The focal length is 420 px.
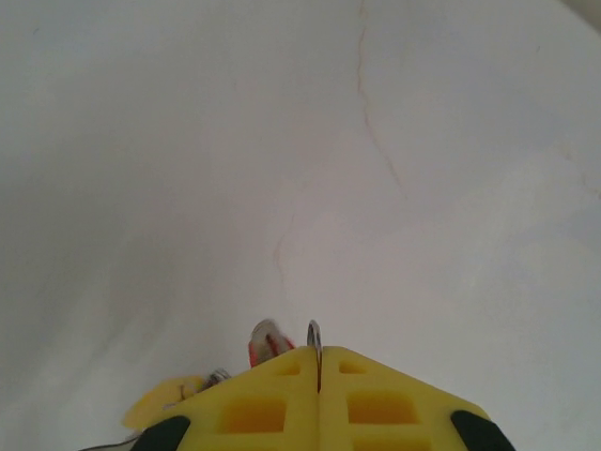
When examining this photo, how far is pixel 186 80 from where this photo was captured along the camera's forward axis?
0.266 metres

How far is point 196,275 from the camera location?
0.232 meters

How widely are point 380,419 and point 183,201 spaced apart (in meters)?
0.193

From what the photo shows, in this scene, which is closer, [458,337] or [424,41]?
[458,337]

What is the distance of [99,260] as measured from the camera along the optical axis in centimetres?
22.0

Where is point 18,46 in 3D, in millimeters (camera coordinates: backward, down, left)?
(-241, -102, 162)

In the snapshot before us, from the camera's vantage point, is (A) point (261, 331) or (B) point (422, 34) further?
(B) point (422, 34)

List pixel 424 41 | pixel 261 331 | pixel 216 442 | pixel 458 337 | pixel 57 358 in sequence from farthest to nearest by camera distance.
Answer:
pixel 424 41 > pixel 458 337 > pixel 261 331 > pixel 57 358 > pixel 216 442

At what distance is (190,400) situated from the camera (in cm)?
7.3

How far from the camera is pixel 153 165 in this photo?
0.244m

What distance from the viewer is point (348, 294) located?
255mm

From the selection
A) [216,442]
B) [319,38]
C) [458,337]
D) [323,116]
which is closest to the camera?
[216,442]

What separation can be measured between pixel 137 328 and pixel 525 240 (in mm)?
271

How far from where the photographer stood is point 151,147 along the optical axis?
24.6 cm

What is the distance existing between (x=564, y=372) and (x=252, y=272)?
0.226m

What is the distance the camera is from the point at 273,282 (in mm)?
244

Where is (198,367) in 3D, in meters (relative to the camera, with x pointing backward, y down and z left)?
(-0.219, 0.073, 0.052)

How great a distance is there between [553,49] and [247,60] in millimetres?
307

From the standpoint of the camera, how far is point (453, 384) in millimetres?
258

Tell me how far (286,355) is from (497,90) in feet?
1.135

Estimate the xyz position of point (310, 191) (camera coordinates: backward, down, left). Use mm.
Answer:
(-269, -22, -7)

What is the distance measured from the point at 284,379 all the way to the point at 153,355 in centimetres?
15.9
